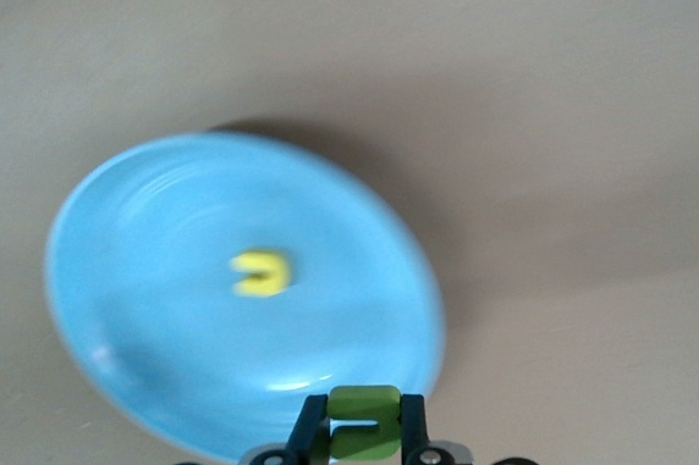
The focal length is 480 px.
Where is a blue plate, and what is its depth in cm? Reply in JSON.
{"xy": [147, 311], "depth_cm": 25.9}
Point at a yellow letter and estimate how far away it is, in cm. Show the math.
Position in the image: (260, 273)
Edge pixels: (241, 273), (291, 273)
Apparent size = 291 − 241 = 50 px
Physical size ≈ 2.7 cm
Distance from the camera = focal length × physical size ÷ apparent size = 480 × 2.7 ÷ 50 = 25.9 cm
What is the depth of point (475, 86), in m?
0.204
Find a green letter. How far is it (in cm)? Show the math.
Position in the image: (367, 404)
Edge pixels: (364, 386), (364, 459)
Apparent size = 459 − 386 = 73 px
Physical size ≈ 2.3 cm
Distance from the camera = focal length × physical size ÷ apparent size = 480 × 2.3 ÷ 73 = 15.1 cm
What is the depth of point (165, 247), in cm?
24.2
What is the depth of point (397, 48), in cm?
20.0
